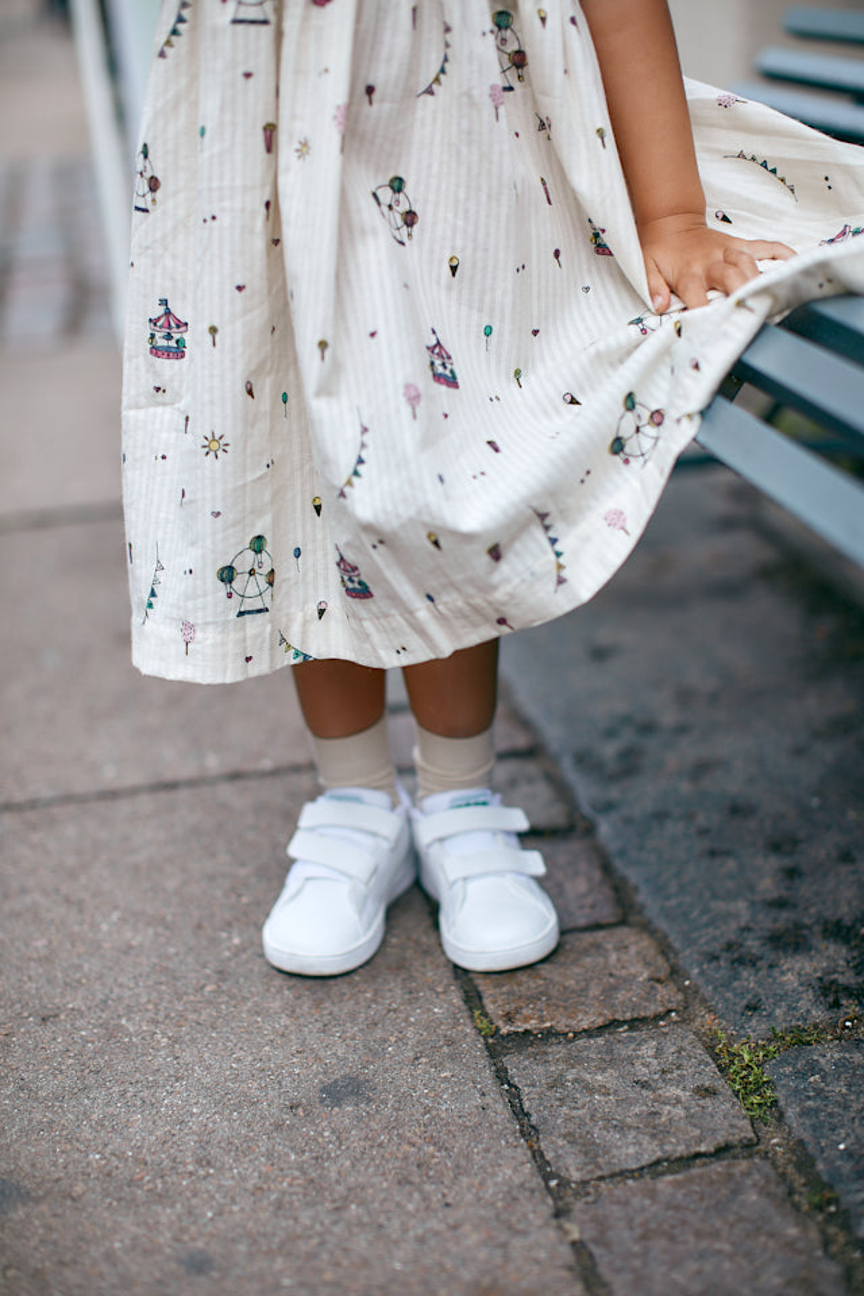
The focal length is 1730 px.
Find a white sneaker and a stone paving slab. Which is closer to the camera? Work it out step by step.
White sneaker: at (340, 882), depth ≈ 105.1 cm
Stone paving slab: at (625, 1102), depth ≈ 93.3 cm
Depths: 93.3 < 105.1
Closer: stone paving slab
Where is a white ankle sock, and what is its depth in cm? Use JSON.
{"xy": [357, 760], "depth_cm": 108.8}
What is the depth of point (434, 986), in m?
1.021
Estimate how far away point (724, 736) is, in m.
1.242
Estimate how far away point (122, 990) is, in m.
1.029
